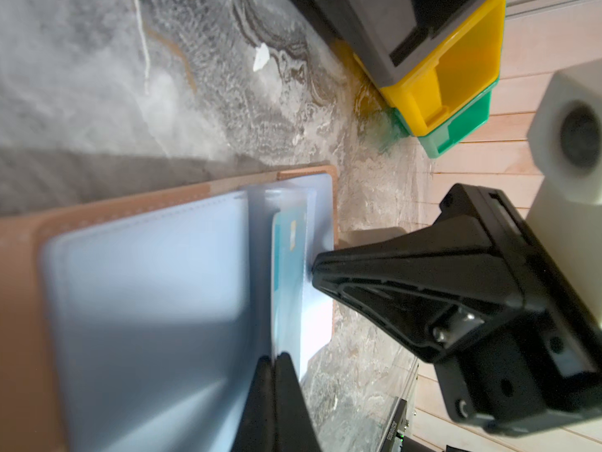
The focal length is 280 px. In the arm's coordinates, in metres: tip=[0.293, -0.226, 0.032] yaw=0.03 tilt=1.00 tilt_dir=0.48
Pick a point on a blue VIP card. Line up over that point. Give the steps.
Blue VIP card: at (285, 297)
Where the gripper would land: (247, 362)
Gap right in the image ≈ 0.015 m
Gap up in the image ≈ 0.019 m
Image right, in the arm's axes = (cos(yaw), sin(yaw)) = (cos(0.03), sin(0.03)) = (1.000, 0.030)
Image up, in the arm's axes = (-sin(yaw), cos(yaw)) = (-0.030, 1.000)
Move = gap right × image right + gap up × image up = 0.015 × (1.000, 0.030) + 0.019 × (-0.030, 1.000) = (0.014, 0.019) m
Target = tip + move = (0.293, -0.226) + (0.014, 0.019) = (0.307, -0.207) m
Distance to move = √(0.014² + 0.019²) = 0.024 m
Lined up already (within 0.02 m)? 0.024 ≥ 0.02, so no
